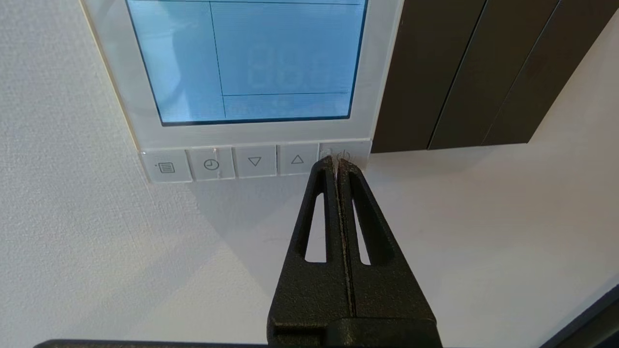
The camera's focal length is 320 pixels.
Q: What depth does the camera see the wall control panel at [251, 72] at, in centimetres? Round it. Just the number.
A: 9
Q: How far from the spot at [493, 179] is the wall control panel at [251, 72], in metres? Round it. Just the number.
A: 0.15
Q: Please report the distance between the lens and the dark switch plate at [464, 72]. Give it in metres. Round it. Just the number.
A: 0.12
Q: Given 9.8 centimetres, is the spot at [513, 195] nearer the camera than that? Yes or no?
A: No
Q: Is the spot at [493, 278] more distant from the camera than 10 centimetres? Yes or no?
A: Yes
